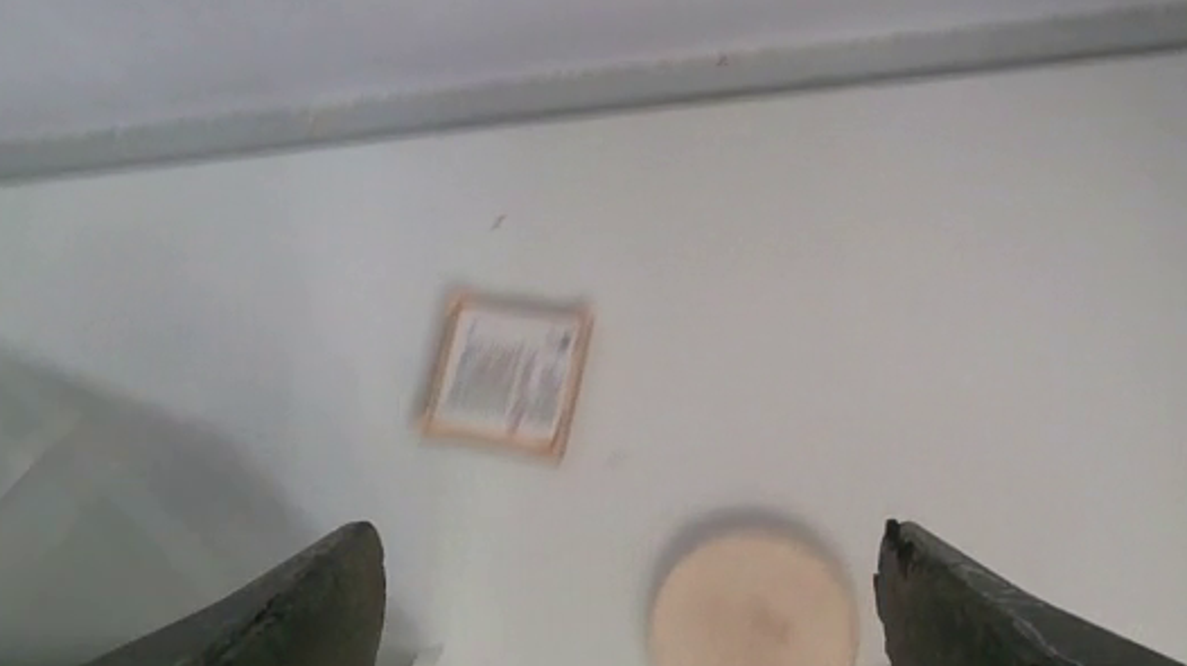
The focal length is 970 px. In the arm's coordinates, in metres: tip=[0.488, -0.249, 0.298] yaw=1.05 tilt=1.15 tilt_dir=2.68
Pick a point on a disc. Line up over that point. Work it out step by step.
Disc: pixel (757, 628)
Where the gripper would land: (717, 639)
Offset right in the picture ≈ 0.016 m
Offset up in the picture ≈ 0.004 m
Picture right, in the arm's axes = (cos(yaw), sin(yaw)) = (cos(1.05), sin(1.05)) = (0.498, 0.867)
Picture up, in the arm's axes = (-sin(yaw), cos(yaw)) = (-0.867, 0.498)
Move = offset right · picture right + offset up · picture up = 0.016 · (0.498, 0.867) + 0.004 · (-0.867, 0.498) = (0.004, 0.016) m
New position = tip + move = (0.488, -0.249) + (0.004, 0.016) = (0.492, -0.233) m
Length of the move = √(0.004² + 0.016²) = 0.016 m
Lined up to begin with (within 0.02 m)? 0.016 < 0.02, so yes
